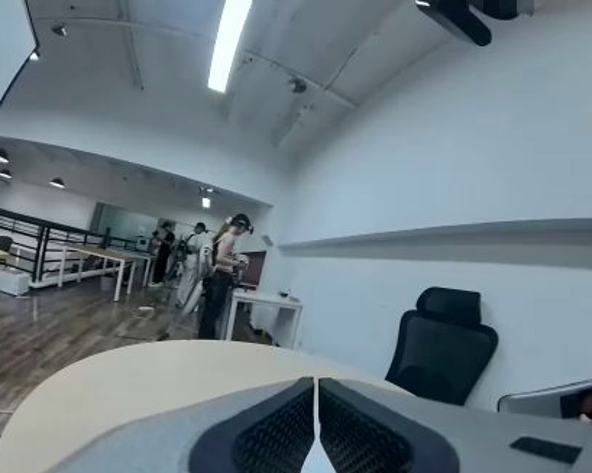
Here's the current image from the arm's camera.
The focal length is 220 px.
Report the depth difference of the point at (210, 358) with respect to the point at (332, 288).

-141 cm

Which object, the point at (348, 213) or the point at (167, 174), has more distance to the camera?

The point at (167, 174)

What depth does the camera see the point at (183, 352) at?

60 cm

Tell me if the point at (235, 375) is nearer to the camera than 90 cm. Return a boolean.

True

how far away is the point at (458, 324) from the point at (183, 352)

116 cm

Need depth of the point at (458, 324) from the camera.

83 cm

